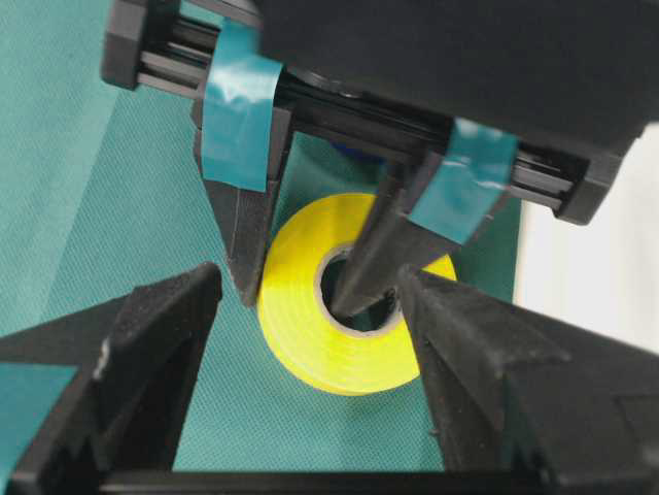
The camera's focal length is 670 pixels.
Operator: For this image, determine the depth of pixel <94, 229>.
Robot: 24.6cm.
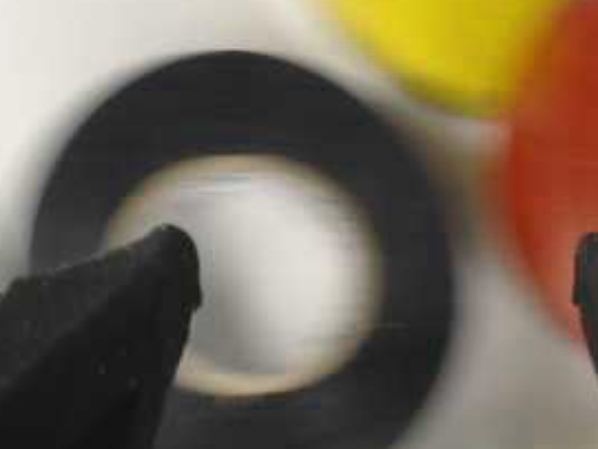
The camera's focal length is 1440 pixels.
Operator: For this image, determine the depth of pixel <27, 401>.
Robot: 10.6cm.
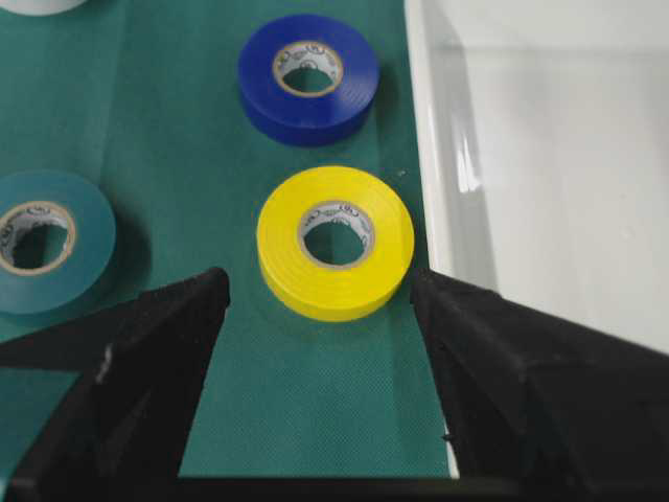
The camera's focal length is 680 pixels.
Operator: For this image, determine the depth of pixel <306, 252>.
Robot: 31.2cm.
